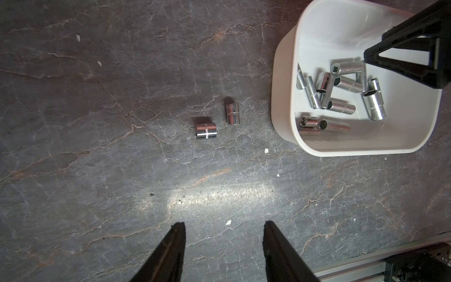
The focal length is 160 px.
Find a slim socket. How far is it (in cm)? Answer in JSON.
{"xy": [329, 125], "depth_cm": 24.5}
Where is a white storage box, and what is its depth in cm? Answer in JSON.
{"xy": [339, 27], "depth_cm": 21.5}
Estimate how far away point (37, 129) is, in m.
0.170
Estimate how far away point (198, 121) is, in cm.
21.1
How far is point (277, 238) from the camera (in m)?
0.078
